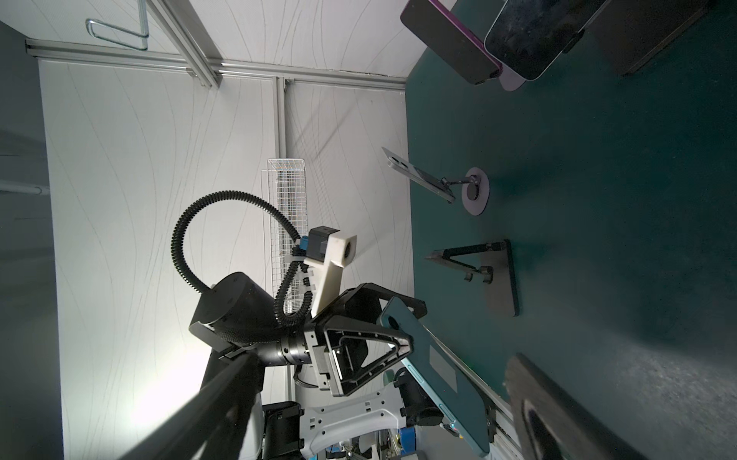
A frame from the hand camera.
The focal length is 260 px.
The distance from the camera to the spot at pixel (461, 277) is 55.7 centimeters.
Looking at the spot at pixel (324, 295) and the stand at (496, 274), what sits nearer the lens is the spot at pixel (324, 295).
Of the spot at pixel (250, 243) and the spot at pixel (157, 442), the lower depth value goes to the spot at pixel (157, 442).
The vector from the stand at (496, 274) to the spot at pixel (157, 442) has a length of 45.7 centimeters.
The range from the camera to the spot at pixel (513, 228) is 40.7 centimeters.
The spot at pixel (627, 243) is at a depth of 26.0 centimeters.
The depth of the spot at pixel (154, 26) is 61.0 centimeters.
